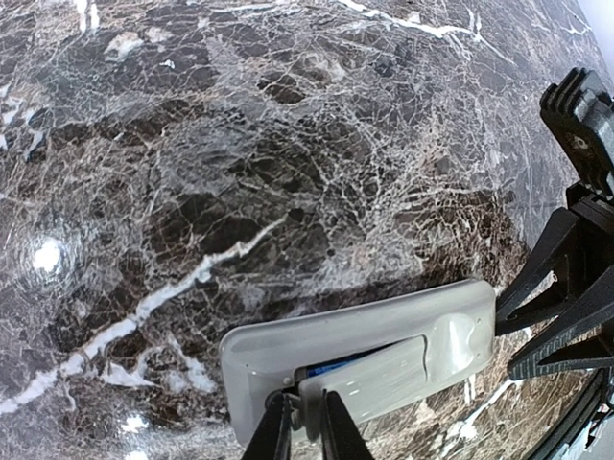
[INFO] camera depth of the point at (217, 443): 11.3 centimeters
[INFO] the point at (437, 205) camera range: 15.3 centimeters
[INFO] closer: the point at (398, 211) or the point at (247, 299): The point at (247, 299)
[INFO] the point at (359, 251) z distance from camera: 13.7 centimeters
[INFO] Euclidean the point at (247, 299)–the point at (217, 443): 6.3 centimeters
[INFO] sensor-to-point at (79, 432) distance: 9.4 centimeters
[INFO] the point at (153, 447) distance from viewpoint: 10.4 centimeters
